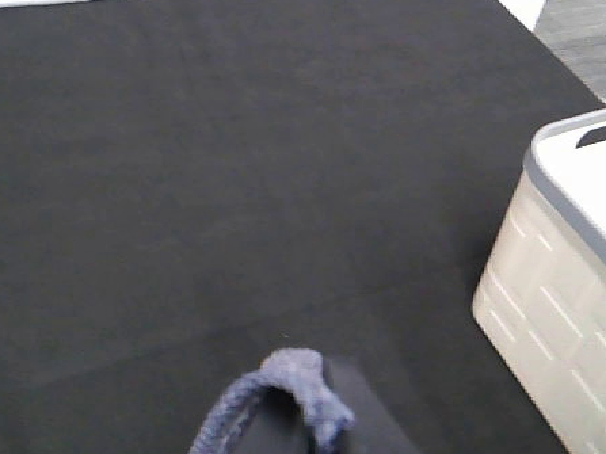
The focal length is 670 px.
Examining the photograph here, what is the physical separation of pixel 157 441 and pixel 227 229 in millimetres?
235

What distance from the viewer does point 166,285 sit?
646 millimetres

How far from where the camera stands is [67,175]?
0.73 meters

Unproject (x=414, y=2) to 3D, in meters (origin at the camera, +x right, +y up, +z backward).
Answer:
(0.173, 0.350, -1.048)

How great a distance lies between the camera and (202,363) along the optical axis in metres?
0.59

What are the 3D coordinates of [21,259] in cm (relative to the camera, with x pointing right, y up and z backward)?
(-27.0, -3.1, -64.8)

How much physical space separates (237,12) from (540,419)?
685 mm

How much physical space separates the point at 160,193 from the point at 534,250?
1.284 feet

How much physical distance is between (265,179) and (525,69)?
17.52 inches

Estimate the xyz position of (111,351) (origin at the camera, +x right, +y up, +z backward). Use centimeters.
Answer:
(-16.9, -11.0, -59.3)

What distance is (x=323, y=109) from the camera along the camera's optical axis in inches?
33.49

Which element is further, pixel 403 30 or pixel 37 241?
pixel 403 30

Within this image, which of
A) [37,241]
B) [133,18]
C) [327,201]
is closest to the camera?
[37,241]

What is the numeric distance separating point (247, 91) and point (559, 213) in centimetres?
47.2

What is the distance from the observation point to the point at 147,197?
71.9 centimetres

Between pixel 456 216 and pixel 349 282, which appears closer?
pixel 349 282

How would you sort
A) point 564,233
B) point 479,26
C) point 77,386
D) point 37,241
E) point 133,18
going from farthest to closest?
point 479,26, point 133,18, point 37,241, point 77,386, point 564,233

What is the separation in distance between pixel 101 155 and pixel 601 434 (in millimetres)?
569

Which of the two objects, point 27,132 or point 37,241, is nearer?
point 37,241

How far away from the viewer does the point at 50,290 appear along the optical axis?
62.8 centimetres

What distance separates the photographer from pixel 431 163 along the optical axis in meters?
0.80

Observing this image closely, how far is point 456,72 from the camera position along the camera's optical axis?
36.86 inches

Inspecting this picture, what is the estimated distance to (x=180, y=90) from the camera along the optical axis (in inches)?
33.25
